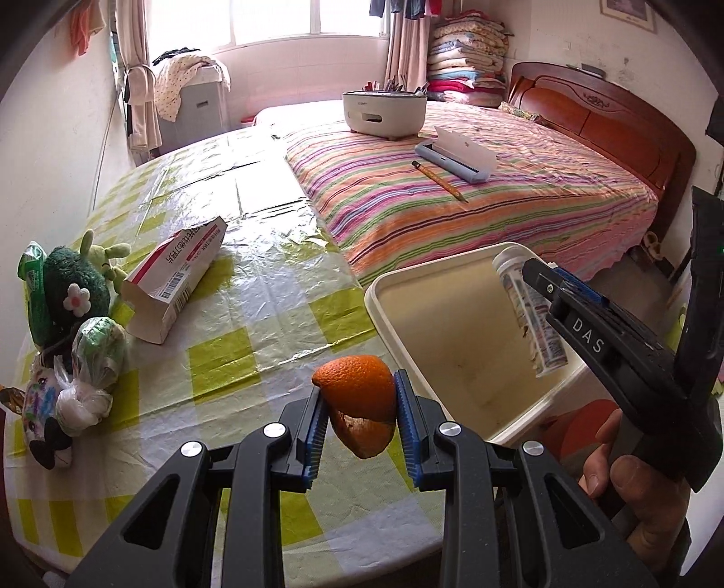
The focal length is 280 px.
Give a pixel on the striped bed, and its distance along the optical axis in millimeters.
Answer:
[498,203], 380 millimeters

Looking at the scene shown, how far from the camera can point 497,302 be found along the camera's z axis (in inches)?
12.94

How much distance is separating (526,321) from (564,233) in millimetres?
509

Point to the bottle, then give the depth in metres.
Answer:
(534,324), 0.163 metres

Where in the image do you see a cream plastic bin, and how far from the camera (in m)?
[384, 279], 0.239 m

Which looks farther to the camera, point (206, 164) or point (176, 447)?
point (206, 164)

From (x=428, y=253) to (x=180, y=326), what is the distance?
0.977ft

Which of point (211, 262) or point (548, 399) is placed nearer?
point (548, 399)

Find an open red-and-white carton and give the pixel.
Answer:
[177, 279]

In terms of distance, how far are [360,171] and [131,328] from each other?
39.6 cm

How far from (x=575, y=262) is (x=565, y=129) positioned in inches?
62.49

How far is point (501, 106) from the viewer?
1.541 meters

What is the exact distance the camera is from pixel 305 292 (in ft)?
0.796

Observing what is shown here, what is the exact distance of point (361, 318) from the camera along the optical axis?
223mm

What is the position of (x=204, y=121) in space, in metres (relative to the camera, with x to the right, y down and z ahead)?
(-1.114, -1.319, 1.405)

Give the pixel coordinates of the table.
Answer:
[272,317]

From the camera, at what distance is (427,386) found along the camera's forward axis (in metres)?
0.173

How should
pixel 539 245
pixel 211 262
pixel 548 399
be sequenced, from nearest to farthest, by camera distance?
pixel 548 399
pixel 211 262
pixel 539 245

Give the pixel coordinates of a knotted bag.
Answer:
[97,348]

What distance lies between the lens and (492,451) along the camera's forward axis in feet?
0.221

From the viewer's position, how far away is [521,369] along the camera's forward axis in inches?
12.71

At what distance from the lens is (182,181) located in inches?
18.55

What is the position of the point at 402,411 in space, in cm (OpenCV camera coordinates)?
(1.4, 3.6, 9.2)
